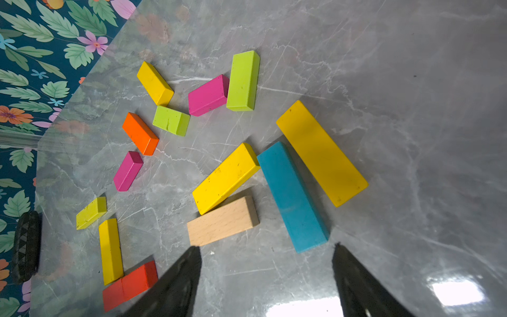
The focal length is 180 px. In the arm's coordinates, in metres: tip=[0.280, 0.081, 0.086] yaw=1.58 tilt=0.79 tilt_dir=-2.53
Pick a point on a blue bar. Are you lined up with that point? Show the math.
Blue bar: at (292, 196)
Going straight down, the gripper lands at: (297, 231)
Error right in the picture ≈ -0.004 m
Error up in the picture ≈ 0.027 m
Picture right, in the arm's axes = (cos(yaw), sin(yaw)) = (cos(1.58), sin(1.58)) = (-0.009, 1.000)
Picture up, in the arm's axes = (-sin(yaw), cos(yaw)) = (-1.000, -0.009)
Move = error right * picture right + error up * picture up = -0.004 * (-0.009, 1.000) + 0.027 * (-1.000, -0.009) = (-0.027, -0.004) m
New position = tip + move = (0.280, 0.081) + (-0.027, -0.004) = (0.253, 0.077) m
Length of the move = sqrt((-0.027)^2 + (-0.004)^2) = 0.027 m
Lined up (within 0.02 m)? 0.027 >= 0.02, so no
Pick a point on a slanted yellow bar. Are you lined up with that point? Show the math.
Slanted yellow bar: at (224, 178)
Going straight down, the gripper lands at: (297, 231)
Error right in the picture ≈ -0.081 m
Error up in the picture ≈ 0.043 m
Picture right, in the arm's axes = (cos(yaw), sin(yaw)) = (cos(1.58), sin(1.58)) = (-0.009, 1.000)
Picture up, in the arm's axes = (-sin(yaw), cos(yaw)) = (-1.000, -0.009)
Move = error right * picture right + error up * picture up = -0.081 * (-0.009, 1.000) + 0.043 * (-1.000, -0.009) = (-0.042, -0.081) m
New position = tip + move = (0.280, 0.081) + (-0.042, -0.081) = (0.238, 0.000) m
Length of the move = sqrt((-0.042)^2 + (-0.081)^2) = 0.091 m
Lined up (within 0.02 m)? 0.091 >= 0.02, so no
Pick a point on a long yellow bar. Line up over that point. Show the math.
Long yellow bar: at (321, 153)
Going straight down, the gripper lands at: (297, 231)
Error right in the picture ≈ 0.023 m
Error up in the picture ≈ 0.061 m
Picture right, in the arm's axes = (cos(yaw), sin(yaw)) = (cos(1.58), sin(1.58)) = (-0.009, 1.000)
Picture up, in the arm's axes = (-sin(yaw), cos(yaw)) = (-1.000, -0.009)
Move = error right * picture right + error up * picture up = 0.023 * (-0.009, 1.000) + 0.061 * (-1.000, -0.009) = (-0.061, 0.022) m
New position = tip + move = (0.280, 0.081) + (-0.061, 0.022) = (0.219, 0.103) m
Length of the move = sqrt((-0.061)^2 + 0.022^2) = 0.065 m
Lined up before the move (within 0.02 m)? 0.065 >= 0.02, so no
